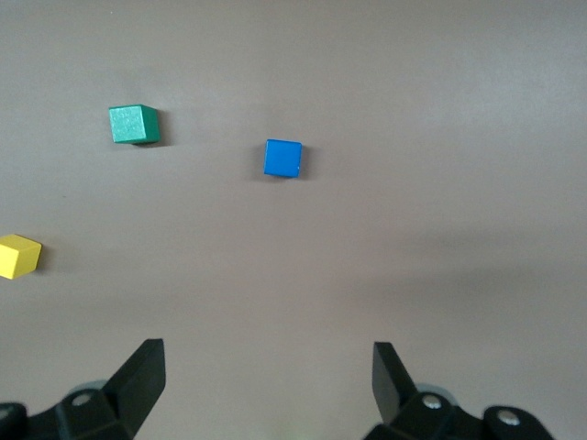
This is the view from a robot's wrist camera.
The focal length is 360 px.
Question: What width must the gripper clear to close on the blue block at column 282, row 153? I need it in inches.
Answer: About 2.0 inches

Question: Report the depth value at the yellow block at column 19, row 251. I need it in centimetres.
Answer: About 53.4 centimetres

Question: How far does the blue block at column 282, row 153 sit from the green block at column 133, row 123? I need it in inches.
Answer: About 8.5 inches

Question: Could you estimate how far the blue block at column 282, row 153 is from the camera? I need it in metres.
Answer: About 0.497 metres

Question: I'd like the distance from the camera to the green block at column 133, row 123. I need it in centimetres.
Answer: About 50.0 centimetres

